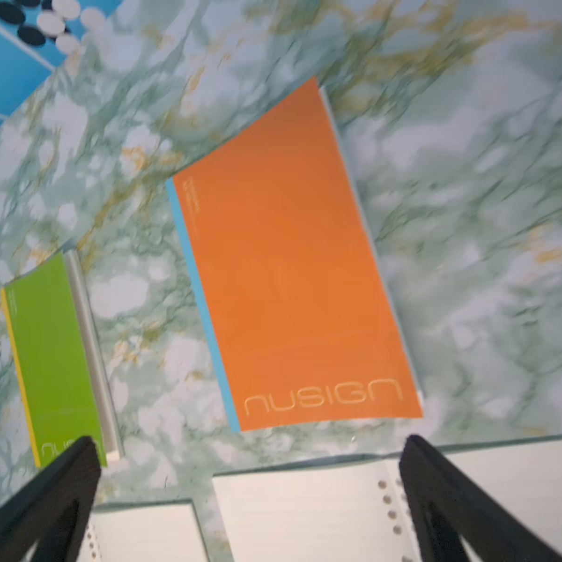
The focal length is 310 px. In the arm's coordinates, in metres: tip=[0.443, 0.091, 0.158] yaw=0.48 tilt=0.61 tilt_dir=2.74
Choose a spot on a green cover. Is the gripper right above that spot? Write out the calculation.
Green cover: pixel (37, 299)
Spot straight below the gripper: (318, 352)
Offset right in the image ≈ -0.308 m
Offset up in the image ≈ 0.024 m
Image right, in the arm's axes = (cos(yaw), sin(yaw)) = (cos(0.48), sin(0.48)) = (0.887, 0.462)
Image up, in the arm's axes = (-sin(yaw), cos(yaw)) = (-0.462, 0.887)
Move = offset right · image right + offset up · image up = -0.308 · (0.887, 0.462) + 0.024 · (-0.462, 0.887) = (-0.284, -0.121) m
New position = tip + move = (0.443, 0.091) + (-0.284, -0.121) = (0.159, -0.030) m
Distance to move = √((-0.284)² + (-0.121)²) = 0.309 m
Lined up (within 0.02 m)? 0.309 ≥ 0.02, so no
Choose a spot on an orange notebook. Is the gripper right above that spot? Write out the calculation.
Orange notebook: pixel (303, 332)
Spot straight below the gripper: (318, 352)
Offset right in the image ≈ -0.011 m
Offset up in the image ≈ 0.013 m
Image right, in the arm's axes = (cos(yaw), sin(yaw)) = (cos(0.48), sin(0.48)) = (0.887, 0.462)
Image up, in the arm's axes = (-sin(yaw), cos(yaw)) = (-0.462, 0.887)
Move = offset right · image right + offset up · image up = -0.011 · (0.887, 0.462) + 0.013 · (-0.462, 0.887) = (-0.016, 0.006) m
New position = tip + move = (0.443, 0.091) + (-0.016, 0.006) = (0.427, 0.097) m
Distance to move = √((-0.016)² + 0.006²) = 0.017 m
Lined up (within 0.02 m)? 0.017 < 0.02, so yes
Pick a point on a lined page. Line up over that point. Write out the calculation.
Lined page: pixel (309, 513)
Spot straight below the gripper: (318, 352)
Offset right in the image ≈ -0.007 m
Offset up in the image ≈ -0.115 m
Image right, in the arm's axes = (cos(yaw), sin(yaw)) = (cos(0.48), sin(0.48)) = (0.887, 0.462)
Image up, in the arm's axes = (-sin(yaw), cos(yaw)) = (-0.462, 0.887)
Move = offset right · image right + offset up · image up = -0.007 · (0.887, 0.462) + (-0.115) · (-0.462, 0.887) = (0.047, -0.105) m
New position = tip + move = (0.443, 0.091) + (0.047, -0.105) = (0.490, -0.014) m
Distance to move = √(0.047² + (-0.105)²) = 0.115 m
Lined up already (within 0.02 m)? 0.115 ≥ 0.02, so no
